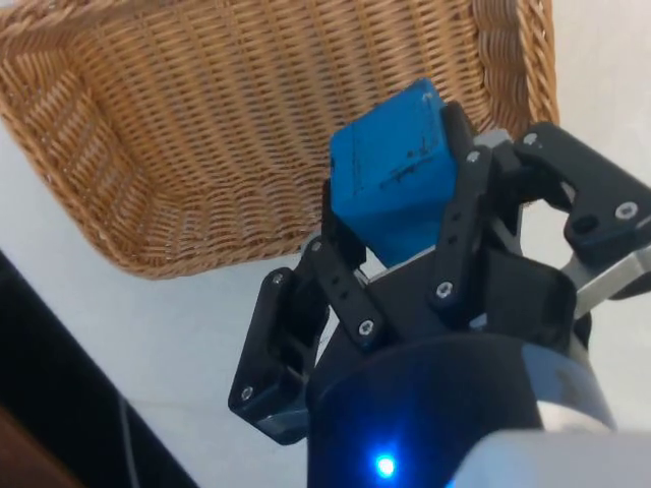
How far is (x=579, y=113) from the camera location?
40.3cm

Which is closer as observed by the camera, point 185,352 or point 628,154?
point 628,154

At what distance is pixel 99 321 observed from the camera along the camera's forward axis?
57.1cm

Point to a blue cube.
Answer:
(392,182)

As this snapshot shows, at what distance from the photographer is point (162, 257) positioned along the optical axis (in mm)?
429

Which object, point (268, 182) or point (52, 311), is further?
point (52, 311)

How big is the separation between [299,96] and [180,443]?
483mm

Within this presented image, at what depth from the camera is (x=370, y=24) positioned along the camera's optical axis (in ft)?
1.16

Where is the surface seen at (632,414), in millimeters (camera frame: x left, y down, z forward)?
(-311, 162, 636)

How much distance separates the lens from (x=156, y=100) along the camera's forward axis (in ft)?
1.29

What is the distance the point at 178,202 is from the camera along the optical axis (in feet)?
1.47

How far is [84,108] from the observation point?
15.39 inches

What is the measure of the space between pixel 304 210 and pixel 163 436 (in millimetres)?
416

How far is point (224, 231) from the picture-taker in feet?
1.40

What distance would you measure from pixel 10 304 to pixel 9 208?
0.505 feet

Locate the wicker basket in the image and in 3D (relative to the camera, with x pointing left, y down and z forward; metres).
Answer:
(235, 133), at (0.061, -0.080, 0.408)

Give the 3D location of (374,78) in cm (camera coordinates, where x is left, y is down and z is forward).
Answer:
(-2.9, -10.7, 37.5)

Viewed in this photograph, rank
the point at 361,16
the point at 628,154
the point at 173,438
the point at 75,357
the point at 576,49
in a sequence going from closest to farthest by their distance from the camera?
the point at 361,16, the point at 576,49, the point at 628,154, the point at 75,357, the point at 173,438

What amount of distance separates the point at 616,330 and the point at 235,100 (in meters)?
0.39
